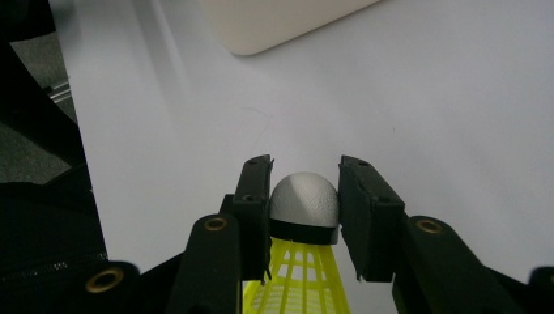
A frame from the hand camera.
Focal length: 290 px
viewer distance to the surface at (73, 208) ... 276 millimeters
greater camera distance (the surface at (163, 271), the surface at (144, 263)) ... the surface at (144, 263)
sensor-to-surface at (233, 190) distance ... 237 millimeters
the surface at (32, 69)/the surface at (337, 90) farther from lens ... the surface at (32, 69)
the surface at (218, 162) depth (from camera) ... 247 millimeters
